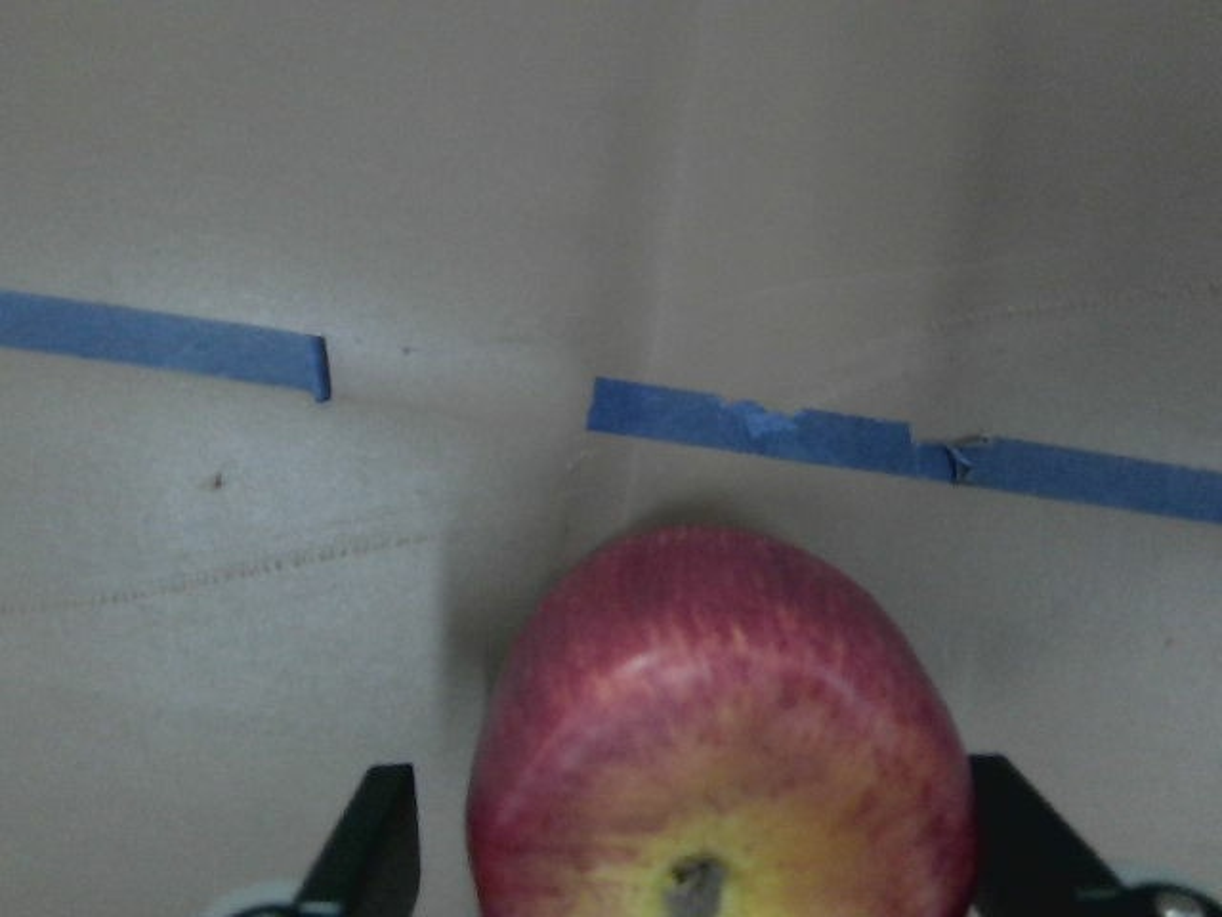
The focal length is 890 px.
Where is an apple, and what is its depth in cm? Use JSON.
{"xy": [718, 740], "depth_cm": 10.8}
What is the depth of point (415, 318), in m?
0.155
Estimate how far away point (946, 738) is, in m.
0.118
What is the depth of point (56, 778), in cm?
16.7
